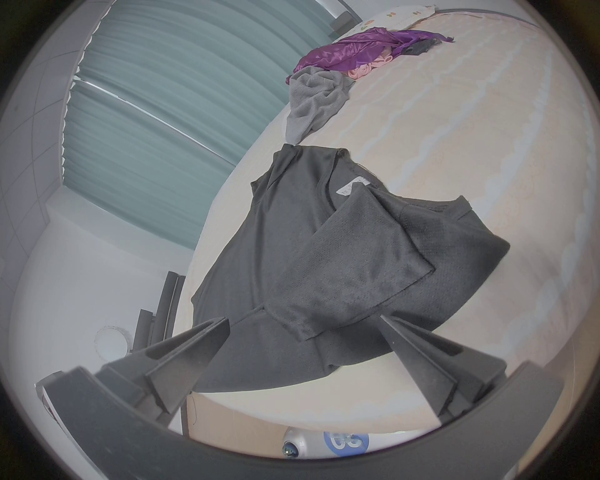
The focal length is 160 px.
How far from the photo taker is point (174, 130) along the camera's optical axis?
3.667ft

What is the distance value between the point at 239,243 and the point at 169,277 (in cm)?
233.6

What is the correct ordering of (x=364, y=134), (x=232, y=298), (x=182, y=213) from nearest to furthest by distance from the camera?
(x=364, y=134)
(x=232, y=298)
(x=182, y=213)

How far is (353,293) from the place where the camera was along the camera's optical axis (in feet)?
0.387

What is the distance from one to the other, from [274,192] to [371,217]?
24.6cm

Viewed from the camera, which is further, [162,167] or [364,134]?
[162,167]

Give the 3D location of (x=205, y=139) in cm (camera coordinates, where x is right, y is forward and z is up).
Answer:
(-91.1, 127.4, 97.2)

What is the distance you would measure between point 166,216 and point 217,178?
999 mm

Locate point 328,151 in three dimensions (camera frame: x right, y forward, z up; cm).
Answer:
(4.6, 23.2, 13.8)

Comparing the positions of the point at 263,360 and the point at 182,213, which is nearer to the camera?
the point at 263,360

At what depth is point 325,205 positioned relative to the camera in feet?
0.621

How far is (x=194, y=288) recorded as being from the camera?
0.572 meters

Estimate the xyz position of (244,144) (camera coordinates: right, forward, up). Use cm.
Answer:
(-53.8, 140.3, 93.4)

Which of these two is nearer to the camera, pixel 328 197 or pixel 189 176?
pixel 328 197

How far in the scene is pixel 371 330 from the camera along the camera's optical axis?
0.097 m

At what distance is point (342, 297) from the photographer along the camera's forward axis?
123 mm

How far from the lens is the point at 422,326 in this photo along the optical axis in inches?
3.09

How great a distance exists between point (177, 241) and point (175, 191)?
3.024 feet

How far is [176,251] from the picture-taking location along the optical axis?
7.039ft

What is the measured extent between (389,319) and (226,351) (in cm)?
26.2

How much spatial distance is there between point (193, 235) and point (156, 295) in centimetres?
101.7

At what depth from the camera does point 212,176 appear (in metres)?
1.590

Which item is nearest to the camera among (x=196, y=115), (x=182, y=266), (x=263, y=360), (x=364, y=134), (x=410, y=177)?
(x=410, y=177)
